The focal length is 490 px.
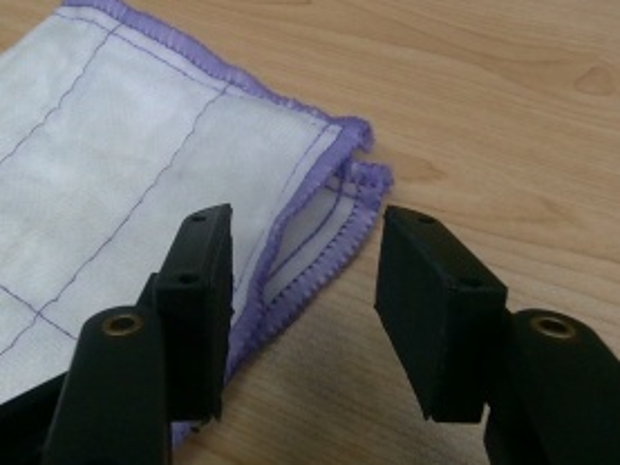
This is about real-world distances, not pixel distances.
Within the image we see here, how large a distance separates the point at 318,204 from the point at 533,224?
0.196ft

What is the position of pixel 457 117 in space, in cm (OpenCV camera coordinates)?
(4.7, -3.7, 16.1)

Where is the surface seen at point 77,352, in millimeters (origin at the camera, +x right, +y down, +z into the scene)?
(-31, 16, 62)

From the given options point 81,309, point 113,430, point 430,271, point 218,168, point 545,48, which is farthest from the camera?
point 545,48

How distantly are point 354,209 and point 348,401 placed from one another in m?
0.052

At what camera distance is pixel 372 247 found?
13.6 centimetres

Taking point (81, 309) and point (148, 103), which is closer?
point (81, 309)

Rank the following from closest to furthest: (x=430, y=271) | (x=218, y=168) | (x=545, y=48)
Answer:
(x=430, y=271)
(x=218, y=168)
(x=545, y=48)

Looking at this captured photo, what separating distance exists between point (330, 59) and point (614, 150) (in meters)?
0.094

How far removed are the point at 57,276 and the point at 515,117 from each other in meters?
0.145

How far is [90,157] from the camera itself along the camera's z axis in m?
0.139

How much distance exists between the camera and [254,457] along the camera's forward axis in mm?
108

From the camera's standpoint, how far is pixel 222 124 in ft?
0.472

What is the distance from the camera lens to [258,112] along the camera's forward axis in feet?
0.475

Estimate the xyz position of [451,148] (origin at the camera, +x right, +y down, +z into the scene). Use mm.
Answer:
(43, -26, 155)

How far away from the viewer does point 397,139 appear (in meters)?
0.156

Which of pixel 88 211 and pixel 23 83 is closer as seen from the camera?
pixel 88 211

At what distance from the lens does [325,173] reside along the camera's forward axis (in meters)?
0.133

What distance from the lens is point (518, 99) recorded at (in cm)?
16.6

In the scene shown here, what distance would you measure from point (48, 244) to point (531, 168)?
13.9 cm

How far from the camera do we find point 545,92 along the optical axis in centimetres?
16.8

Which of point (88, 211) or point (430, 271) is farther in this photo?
point (88, 211)

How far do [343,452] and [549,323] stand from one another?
5.9 cm
